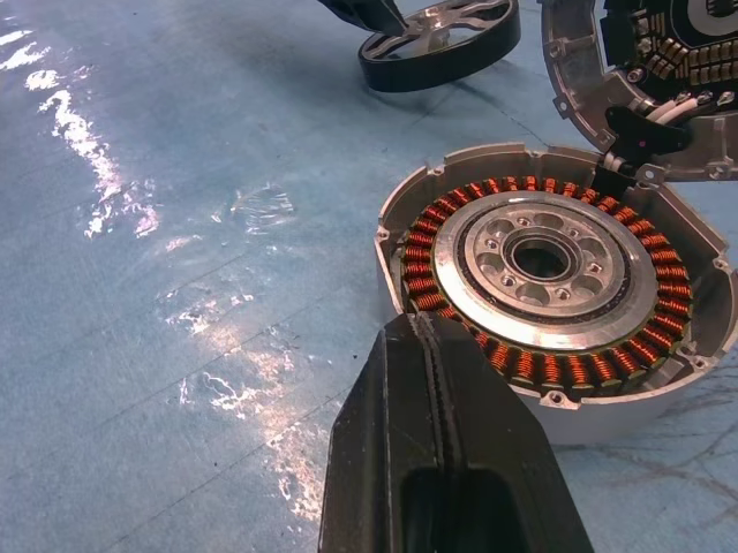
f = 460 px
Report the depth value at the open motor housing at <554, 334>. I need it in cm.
11.5 centimetres.
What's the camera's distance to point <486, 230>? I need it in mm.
137 millimetres.
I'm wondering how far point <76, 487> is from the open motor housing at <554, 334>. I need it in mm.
133 millimetres.
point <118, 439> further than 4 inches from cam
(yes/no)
Yes.
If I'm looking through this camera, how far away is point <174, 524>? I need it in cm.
11.6 centimetres.
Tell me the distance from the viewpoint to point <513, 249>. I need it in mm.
134 millimetres.
